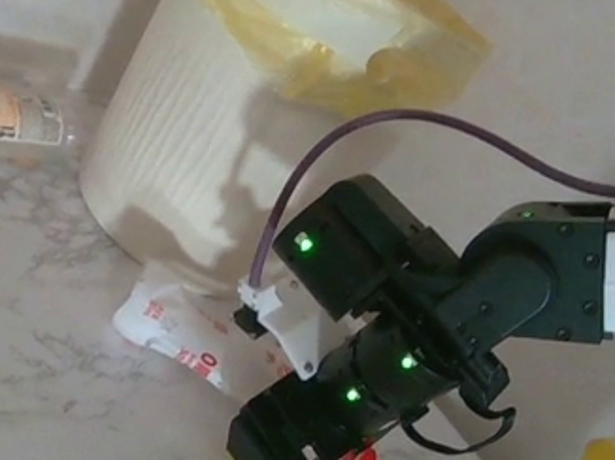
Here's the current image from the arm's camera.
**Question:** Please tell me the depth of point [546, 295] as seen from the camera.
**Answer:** 14.7 inches

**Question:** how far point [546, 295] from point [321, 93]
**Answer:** 9.0 inches

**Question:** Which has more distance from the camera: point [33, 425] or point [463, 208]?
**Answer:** point [463, 208]

